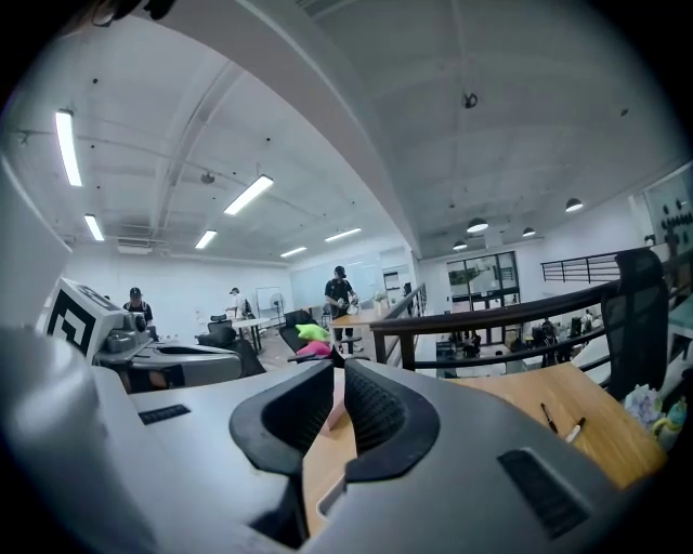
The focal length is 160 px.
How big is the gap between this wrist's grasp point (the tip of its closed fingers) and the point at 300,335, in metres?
1.62

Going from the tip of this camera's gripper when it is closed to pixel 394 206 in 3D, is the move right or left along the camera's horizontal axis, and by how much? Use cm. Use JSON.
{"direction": "right", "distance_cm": 67.0}

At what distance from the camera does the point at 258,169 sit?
252.6 centimetres

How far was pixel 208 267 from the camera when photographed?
14.691 feet

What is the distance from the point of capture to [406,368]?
74.8 cm

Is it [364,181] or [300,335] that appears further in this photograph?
[300,335]

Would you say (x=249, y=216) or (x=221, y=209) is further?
(x=249, y=216)

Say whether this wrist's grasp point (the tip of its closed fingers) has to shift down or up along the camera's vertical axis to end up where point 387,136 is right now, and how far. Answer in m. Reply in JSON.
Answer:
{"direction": "up", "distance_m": 2.382}

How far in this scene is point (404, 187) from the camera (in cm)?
358.1

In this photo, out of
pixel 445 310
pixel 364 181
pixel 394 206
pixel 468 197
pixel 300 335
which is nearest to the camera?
pixel 364 181

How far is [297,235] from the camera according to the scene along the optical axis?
606.9 centimetres

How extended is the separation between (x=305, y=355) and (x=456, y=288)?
22.569ft

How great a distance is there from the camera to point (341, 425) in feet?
1.43

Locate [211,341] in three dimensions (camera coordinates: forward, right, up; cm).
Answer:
(98.9, -97.5, -46.8)

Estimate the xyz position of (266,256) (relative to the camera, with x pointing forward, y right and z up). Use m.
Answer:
(6.107, -2.981, 0.851)

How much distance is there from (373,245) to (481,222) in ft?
10.86

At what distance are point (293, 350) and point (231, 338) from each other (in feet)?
1.97

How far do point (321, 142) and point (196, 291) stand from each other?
5224mm

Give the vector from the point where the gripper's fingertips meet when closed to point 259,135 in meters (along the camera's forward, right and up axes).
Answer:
(1.730, -1.238, 2.192)

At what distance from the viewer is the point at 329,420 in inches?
16.90

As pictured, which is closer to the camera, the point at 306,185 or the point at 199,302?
the point at 306,185

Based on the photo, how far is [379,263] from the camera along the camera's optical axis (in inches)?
212.87

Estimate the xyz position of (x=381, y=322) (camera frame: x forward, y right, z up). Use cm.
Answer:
(80.2, 19.7, -22.5)

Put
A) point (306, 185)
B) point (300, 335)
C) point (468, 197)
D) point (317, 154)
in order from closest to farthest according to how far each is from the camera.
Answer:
point (300, 335), point (317, 154), point (306, 185), point (468, 197)

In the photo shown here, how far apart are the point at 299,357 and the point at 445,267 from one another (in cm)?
681.1

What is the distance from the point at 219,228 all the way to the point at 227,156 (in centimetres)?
305.4

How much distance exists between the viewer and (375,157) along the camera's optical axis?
1.09 meters
